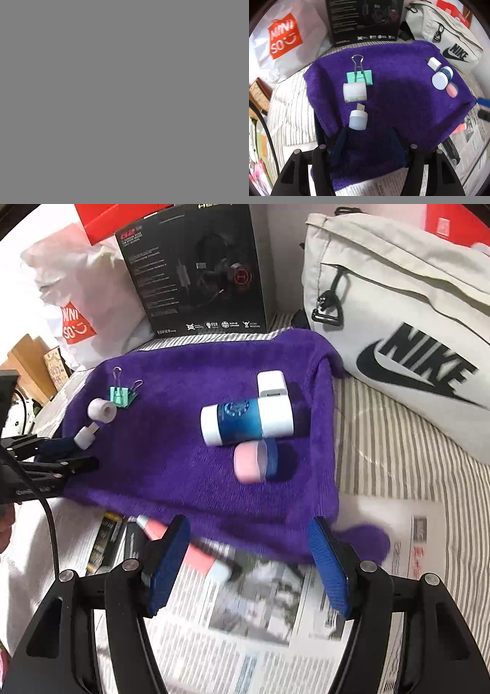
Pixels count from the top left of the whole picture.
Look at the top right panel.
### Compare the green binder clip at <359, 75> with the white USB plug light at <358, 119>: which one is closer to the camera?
That would be the white USB plug light.

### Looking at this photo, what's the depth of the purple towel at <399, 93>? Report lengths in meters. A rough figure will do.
Looks like 0.15 m.

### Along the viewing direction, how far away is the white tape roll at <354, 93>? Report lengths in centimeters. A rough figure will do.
The white tape roll at <354, 93> sits about 12 cm away.

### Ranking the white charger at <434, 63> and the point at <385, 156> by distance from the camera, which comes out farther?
The farther one is the white charger at <434, 63>.

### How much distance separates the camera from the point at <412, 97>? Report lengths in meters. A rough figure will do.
0.15 m.

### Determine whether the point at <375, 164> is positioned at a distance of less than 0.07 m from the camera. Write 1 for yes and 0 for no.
0

